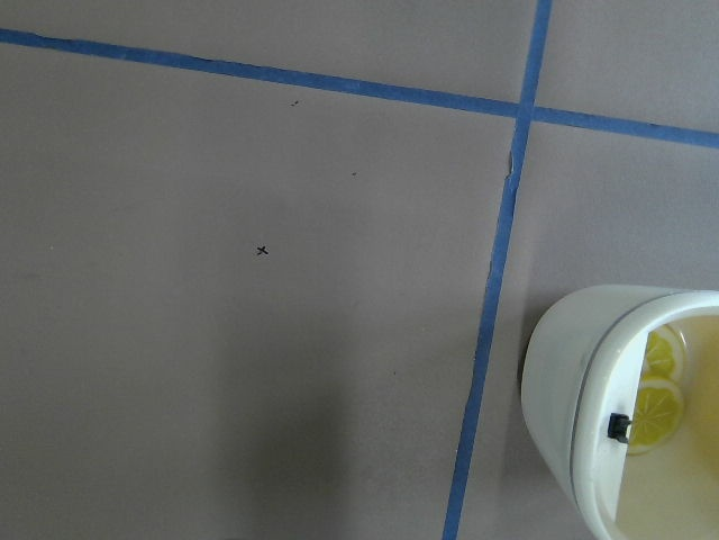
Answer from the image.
camera depth of the spot at pixel (154, 397) - 38.2cm
camera depth of the spot at pixel (494, 460) - 37.1cm
camera depth of the spot at pixel (637, 300) - 24.6cm
camera depth of the spot at pixel (137, 315) - 38.0cm
camera depth of the spot at pixel (6, 300) - 38.5cm
camera depth of the spot at pixel (452, 475) - 37.3cm
